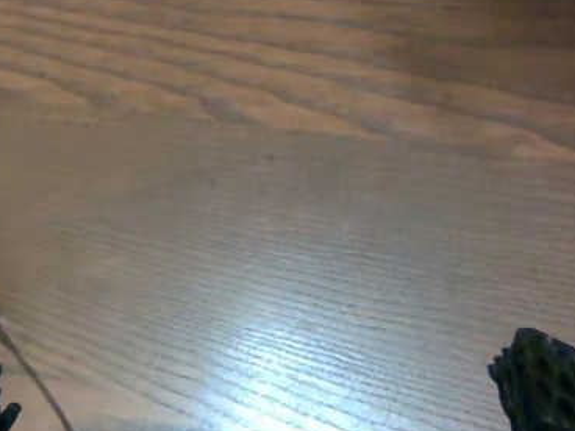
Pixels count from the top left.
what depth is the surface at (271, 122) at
11.3 inches
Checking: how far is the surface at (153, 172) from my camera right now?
12.0 inches
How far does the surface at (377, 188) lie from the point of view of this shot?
10.7 inches
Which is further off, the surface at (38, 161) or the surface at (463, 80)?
the surface at (38, 161)
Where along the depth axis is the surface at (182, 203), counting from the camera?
11.8 inches
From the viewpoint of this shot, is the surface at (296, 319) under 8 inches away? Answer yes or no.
no
